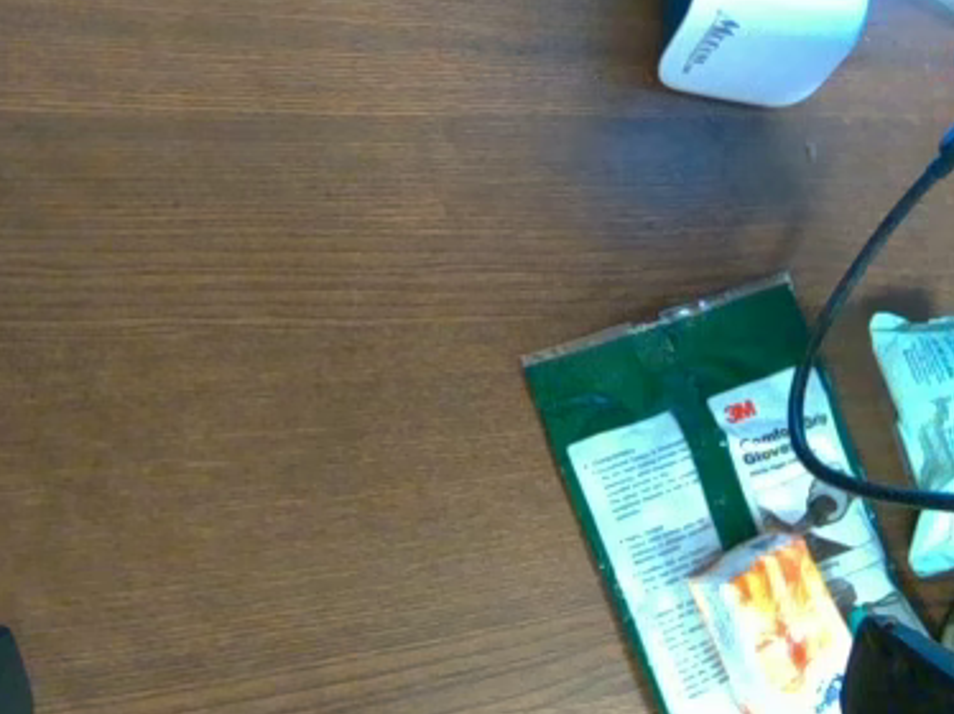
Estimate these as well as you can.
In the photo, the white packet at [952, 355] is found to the right of the gripper.
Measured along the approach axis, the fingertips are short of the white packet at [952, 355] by 279 millimetres.
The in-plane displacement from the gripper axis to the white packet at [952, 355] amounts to 238 millimetres right and 86 millimetres down.
